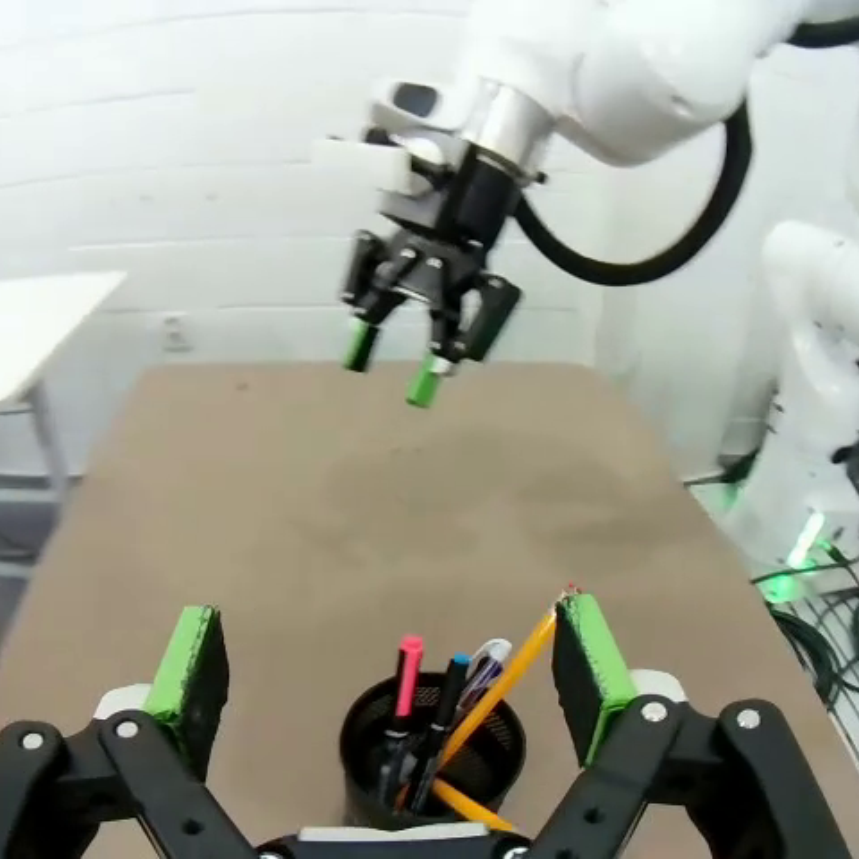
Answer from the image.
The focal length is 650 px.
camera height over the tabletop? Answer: 34.0 centimetres
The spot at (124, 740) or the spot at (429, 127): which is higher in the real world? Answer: the spot at (429, 127)
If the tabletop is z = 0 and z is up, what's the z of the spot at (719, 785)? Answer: 24.7 centimetres
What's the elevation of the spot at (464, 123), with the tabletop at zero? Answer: 31.6 centimetres
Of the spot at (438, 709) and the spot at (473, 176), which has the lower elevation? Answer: the spot at (438, 709)
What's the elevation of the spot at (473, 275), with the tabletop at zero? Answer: 21.5 centimetres
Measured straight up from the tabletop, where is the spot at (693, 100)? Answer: 35.2 centimetres
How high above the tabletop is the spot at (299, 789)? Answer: 0.0 centimetres
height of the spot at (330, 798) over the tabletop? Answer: 0.0 centimetres
